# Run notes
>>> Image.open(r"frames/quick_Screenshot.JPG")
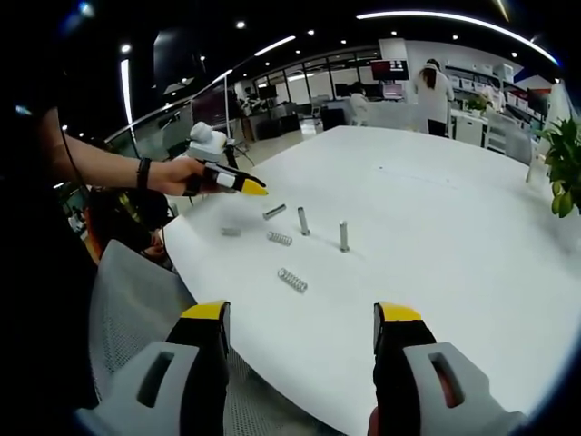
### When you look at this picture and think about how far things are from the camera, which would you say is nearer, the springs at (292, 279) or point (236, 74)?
The springs at (292, 279) is the nearer one.

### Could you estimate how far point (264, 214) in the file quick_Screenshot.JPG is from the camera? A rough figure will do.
Maybe 44 cm.

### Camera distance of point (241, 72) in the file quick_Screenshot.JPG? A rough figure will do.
Estimated at 422 cm.

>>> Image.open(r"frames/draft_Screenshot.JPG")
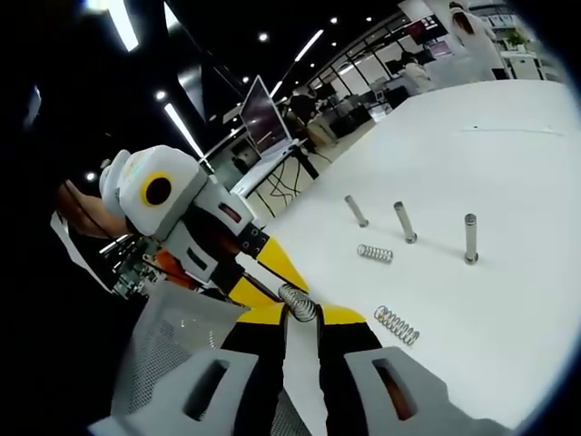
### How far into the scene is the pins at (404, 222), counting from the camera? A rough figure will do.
That's 20 cm.

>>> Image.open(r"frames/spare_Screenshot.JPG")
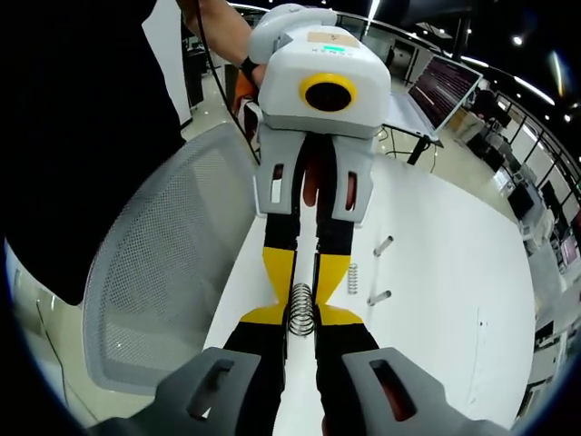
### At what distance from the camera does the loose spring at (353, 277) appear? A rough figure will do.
Somewhere near 30 cm.

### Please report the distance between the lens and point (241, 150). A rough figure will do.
That's 32 cm.

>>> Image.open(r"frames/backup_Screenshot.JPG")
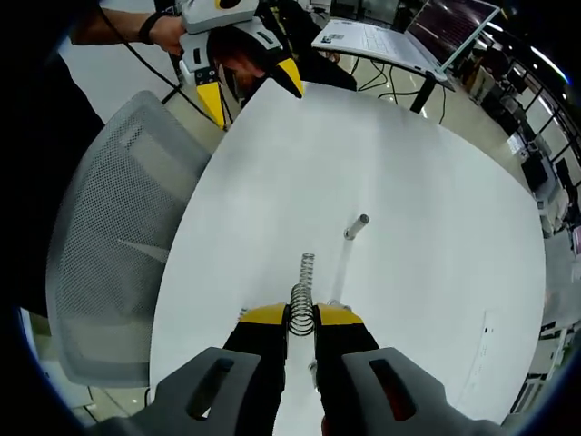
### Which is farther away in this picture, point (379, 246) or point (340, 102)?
I'd go with point (340, 102).

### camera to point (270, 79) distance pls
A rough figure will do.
About 38 cm.

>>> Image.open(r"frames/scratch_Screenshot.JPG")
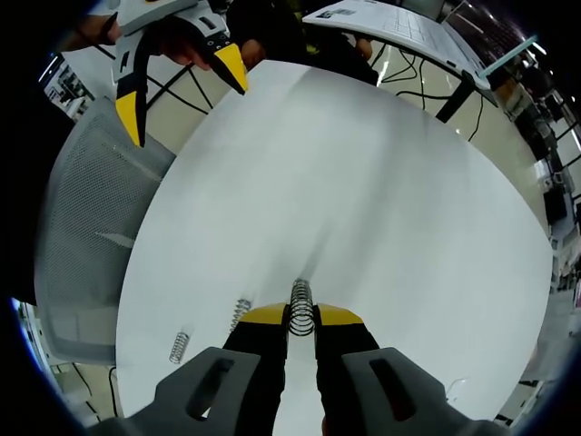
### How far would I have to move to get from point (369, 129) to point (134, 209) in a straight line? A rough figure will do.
Somewhere around 38 cm.

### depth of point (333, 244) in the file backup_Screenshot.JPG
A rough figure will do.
Depth: 24 cm.

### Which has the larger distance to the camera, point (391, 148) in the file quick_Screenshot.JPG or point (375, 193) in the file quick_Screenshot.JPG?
That would be point (391, 148) in the file quick_Screenshot.JPG.

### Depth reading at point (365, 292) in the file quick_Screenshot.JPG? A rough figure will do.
25 cm or so.

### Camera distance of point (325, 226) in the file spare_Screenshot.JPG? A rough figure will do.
It's roughly 12 cm from the lens.

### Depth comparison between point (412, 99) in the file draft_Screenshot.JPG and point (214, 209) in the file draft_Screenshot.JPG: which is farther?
It's point (412, 99) in the file draft_Screenshot.JPG.

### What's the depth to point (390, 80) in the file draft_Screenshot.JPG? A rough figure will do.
Somewhere near 327 cm.

